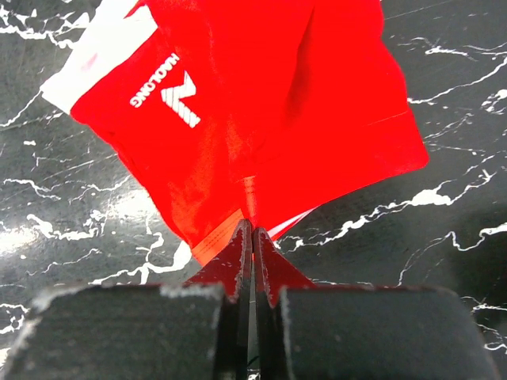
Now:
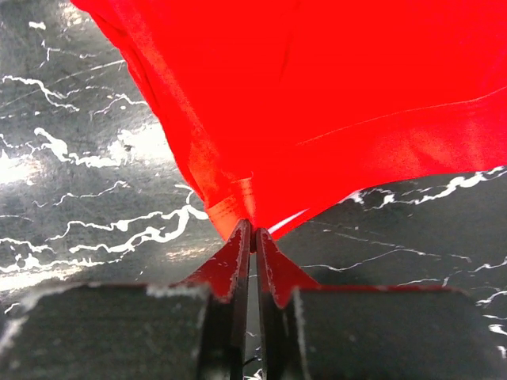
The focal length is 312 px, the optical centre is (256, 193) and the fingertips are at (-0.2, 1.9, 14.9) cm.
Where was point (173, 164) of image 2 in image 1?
[134, 231]
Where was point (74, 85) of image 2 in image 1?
[56, 181]
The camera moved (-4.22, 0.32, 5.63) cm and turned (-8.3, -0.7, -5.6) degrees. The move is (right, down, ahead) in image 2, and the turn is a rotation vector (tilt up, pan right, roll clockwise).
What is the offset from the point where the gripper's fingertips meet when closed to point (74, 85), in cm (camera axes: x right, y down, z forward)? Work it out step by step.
In image 1: (56, 181)
Lens distortion: small
With the camera's turn undone = (56, 181) rotated by (8.3, 0.7, 5.6) degrees = (62, 116)
Shift in y = 116 - 85 = 31 px
Pixels from centre = 116 - 193 = -77 px
Depth = (focal length × move down - pixels from centre × move ahead) / shift = (312 × 0.32 - (-77) × 5.63) / 31 = (99.84 - (-433.51)) / 31 = 533.35 / 31 = 17.2 cm
Right of the camera ≈ -10.2 cm
Down from the camera ≈ -6.1 cm
From the fingertips = (right, down, depth) - fingertips = (-10.2, -6.1, 17.2) - (-0.2, 1.9, 14.9) = (-10.0, -8.0, 2.3) cm
Would closing now pinch that exact spot? no
